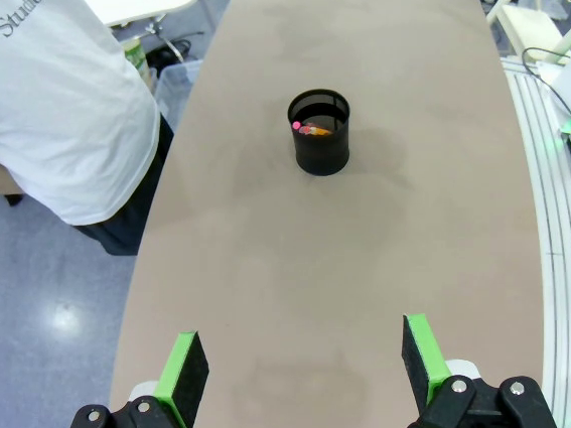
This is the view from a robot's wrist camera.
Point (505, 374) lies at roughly 39 centimeters from the camera.
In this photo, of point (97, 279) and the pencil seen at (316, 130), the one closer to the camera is the pencil seen at (316, 130).
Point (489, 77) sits 59 centimeters from the camera.
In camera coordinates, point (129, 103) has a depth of 63 centimeters.
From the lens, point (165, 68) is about 182 centimeters away.
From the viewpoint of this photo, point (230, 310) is 48 centimeters away.
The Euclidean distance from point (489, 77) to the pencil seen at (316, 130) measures 41 centimeters.
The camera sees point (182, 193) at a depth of 56 centimeters.
